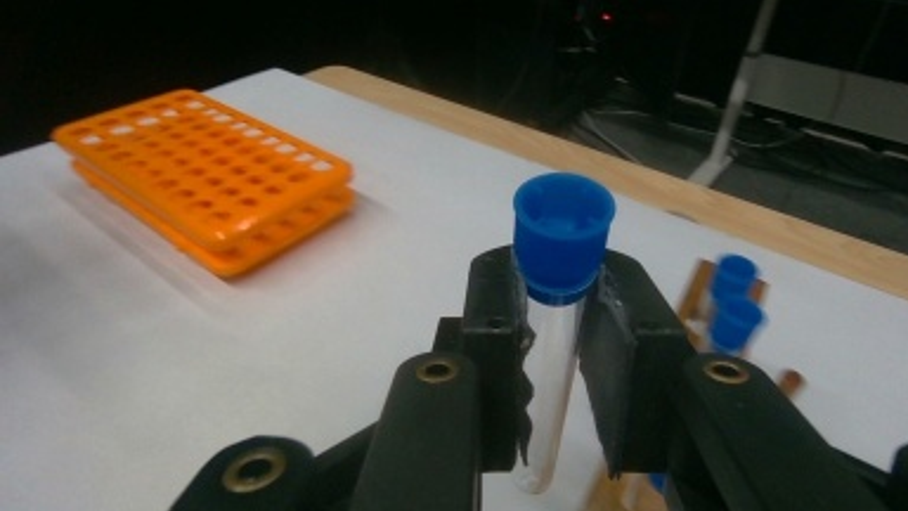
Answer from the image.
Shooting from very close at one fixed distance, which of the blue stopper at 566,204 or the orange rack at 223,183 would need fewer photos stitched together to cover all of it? The blue stopper.
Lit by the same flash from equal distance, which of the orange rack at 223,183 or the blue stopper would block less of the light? The blue stopper.
